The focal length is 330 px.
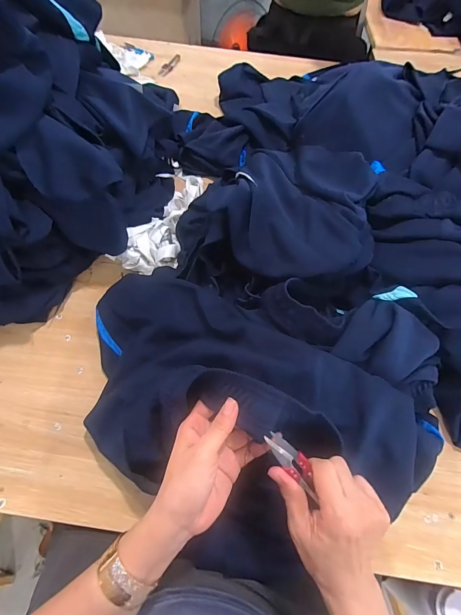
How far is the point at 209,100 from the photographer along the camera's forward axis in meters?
0.832

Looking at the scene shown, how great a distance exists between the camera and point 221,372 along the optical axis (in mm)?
313

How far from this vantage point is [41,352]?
20.70 inches

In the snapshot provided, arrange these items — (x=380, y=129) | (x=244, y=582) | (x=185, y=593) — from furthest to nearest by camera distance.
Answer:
1. (x=380, y=129)
2. (x=244, y=582)
3. (x=185, y=593)

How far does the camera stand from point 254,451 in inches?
12.63

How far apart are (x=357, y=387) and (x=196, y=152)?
0.568 metres

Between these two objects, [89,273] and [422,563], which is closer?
[422,563]

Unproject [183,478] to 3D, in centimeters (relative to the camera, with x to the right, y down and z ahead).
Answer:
(-4.0, 14.3, 27.2)

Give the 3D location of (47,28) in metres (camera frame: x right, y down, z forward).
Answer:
(-0.262, -0.398, 0.465)

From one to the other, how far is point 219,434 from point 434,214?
404 mm

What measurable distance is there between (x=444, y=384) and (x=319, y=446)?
0.947 feet

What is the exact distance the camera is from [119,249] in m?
0.550

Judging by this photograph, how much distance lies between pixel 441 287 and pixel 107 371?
489 mm

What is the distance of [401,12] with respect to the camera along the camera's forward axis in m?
1.089

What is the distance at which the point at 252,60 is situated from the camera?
35.68 inches

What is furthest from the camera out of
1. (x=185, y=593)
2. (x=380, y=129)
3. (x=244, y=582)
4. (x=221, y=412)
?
(x=380, y=129)

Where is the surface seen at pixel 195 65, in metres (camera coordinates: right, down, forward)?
(-0.097, -0.660, 0.890)

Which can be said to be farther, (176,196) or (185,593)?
(176,196)

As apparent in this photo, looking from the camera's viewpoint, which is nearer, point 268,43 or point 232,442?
point 232,442

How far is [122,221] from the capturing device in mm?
544

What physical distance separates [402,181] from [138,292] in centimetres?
44.5

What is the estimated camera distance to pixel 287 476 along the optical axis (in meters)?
0.290

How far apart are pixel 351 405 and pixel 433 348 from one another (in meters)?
0.141
